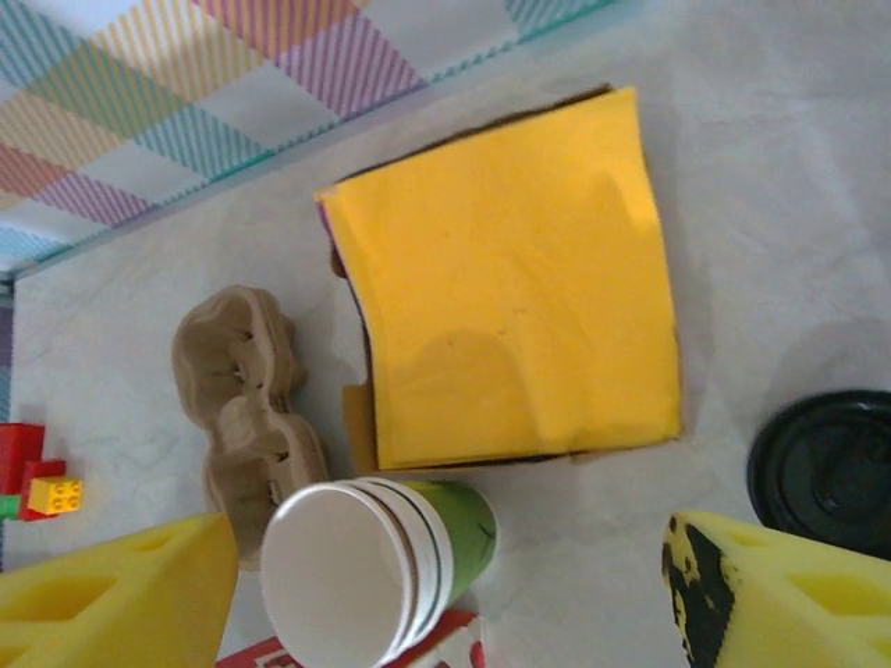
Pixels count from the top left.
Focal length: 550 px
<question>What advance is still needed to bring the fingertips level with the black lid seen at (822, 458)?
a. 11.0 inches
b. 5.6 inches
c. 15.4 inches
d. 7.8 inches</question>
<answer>b</answer>
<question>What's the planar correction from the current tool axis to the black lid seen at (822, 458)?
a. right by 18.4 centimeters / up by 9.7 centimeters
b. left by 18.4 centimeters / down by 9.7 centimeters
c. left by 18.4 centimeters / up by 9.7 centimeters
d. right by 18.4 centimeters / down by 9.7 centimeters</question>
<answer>d</answer>
